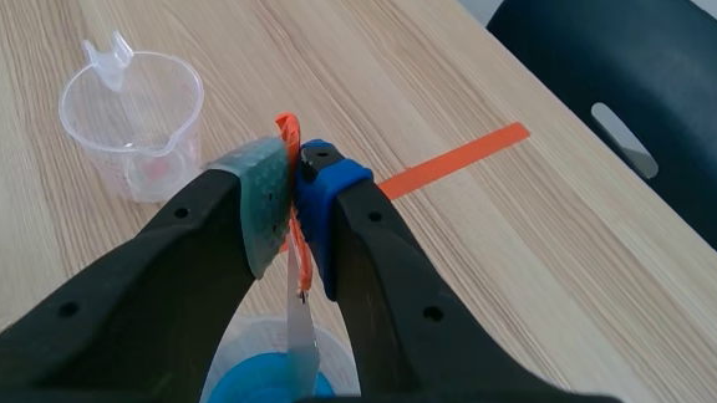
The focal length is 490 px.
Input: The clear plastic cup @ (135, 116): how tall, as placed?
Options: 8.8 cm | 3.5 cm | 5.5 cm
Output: 8.8 cm
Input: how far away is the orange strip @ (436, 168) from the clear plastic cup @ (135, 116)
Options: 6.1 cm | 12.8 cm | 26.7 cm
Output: 26.7 cm
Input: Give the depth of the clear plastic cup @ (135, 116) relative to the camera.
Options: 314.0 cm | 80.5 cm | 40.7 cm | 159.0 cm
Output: 40.7 cm
